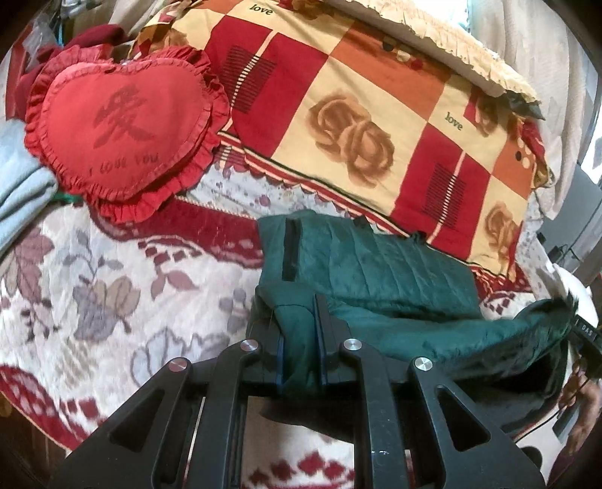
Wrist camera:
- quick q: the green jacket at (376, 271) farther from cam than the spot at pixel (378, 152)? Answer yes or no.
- No
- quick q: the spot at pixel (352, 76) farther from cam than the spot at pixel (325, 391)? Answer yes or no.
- Yes
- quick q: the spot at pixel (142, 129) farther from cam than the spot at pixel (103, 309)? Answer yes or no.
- Yes
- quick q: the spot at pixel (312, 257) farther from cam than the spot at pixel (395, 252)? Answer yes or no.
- No
